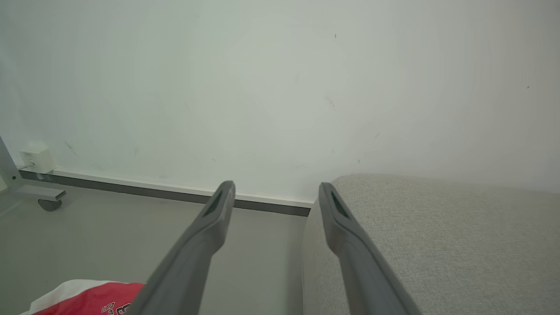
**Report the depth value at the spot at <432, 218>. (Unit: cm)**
30.7

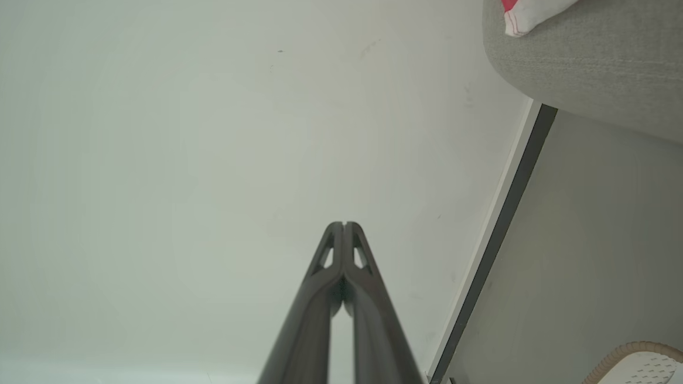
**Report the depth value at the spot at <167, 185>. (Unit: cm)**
65.3

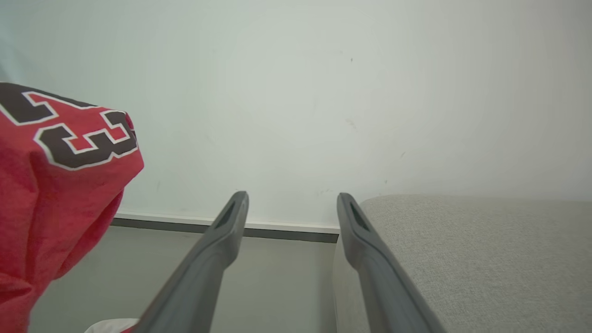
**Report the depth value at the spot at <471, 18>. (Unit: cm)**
49.4

